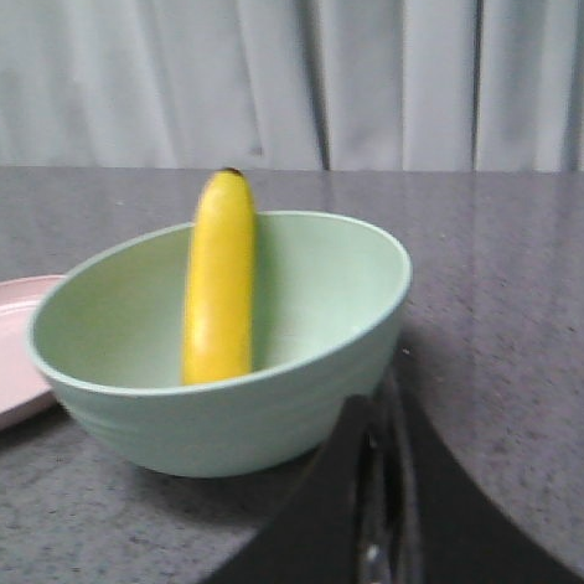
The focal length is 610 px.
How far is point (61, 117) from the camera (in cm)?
88.9
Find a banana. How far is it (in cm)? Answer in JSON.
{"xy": [220, 280], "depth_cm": 36.7}
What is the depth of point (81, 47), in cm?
83.1
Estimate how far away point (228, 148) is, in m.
0.84
